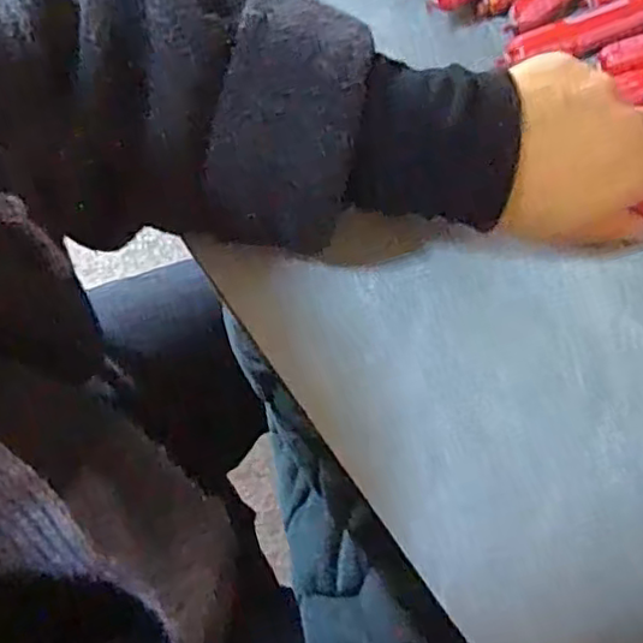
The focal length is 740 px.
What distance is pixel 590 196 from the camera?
0.317m

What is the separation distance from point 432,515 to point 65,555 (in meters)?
0.183

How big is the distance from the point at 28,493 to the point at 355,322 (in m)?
0.204

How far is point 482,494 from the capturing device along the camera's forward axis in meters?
0.338

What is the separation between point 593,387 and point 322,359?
12.7cm

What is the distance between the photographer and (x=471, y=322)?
14.31 inches

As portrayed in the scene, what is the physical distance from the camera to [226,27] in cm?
28.4

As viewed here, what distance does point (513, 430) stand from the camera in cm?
34.7

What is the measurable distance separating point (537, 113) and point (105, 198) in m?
0.193

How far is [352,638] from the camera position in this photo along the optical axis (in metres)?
0.418

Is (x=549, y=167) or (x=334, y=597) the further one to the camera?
(x=334, y=597)

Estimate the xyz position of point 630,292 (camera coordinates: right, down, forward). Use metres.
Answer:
(0.148, -0.014, 0.360)

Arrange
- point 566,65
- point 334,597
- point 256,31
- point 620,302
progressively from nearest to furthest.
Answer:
point 256,31 < point 566,65 < point 620,302 < point 334,597

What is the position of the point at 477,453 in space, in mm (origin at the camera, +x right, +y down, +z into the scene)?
(71, 60, 345)

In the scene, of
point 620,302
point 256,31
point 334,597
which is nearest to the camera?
point 256,31

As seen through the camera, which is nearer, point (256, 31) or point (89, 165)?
point (256, 31)

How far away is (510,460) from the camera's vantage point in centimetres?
34.2

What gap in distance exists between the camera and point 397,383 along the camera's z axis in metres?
0.360

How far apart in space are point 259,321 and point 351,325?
0.150 feet

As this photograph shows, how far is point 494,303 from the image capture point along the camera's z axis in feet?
1.195

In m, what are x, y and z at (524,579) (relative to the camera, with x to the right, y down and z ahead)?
(0.086, 0.110, 0.323)

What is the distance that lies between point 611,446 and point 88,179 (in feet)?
0.860

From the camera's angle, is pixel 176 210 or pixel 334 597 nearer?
pixel 176 210
